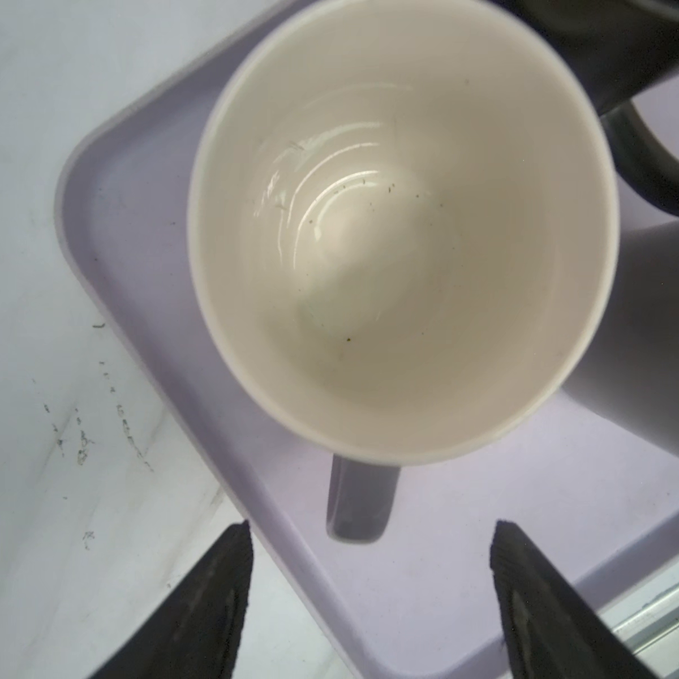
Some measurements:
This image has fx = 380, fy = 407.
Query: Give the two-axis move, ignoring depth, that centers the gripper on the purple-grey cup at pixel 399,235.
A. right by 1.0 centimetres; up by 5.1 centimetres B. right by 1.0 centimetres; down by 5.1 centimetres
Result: A
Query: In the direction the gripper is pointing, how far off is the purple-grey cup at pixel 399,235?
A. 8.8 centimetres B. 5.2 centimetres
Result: A
